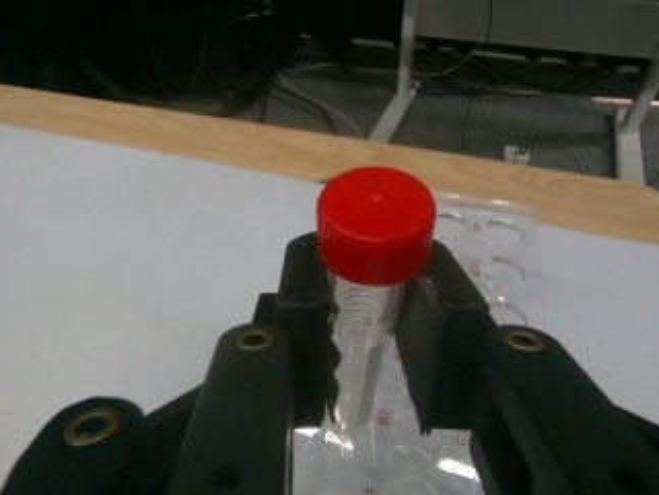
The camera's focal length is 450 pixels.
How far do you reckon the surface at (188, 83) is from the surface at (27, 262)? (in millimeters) 1354
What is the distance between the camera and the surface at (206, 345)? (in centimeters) 24.4
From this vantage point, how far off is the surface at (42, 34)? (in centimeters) 133.4
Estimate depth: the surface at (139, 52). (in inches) 55.7
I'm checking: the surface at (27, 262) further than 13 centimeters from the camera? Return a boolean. True
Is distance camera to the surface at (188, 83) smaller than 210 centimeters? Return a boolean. True
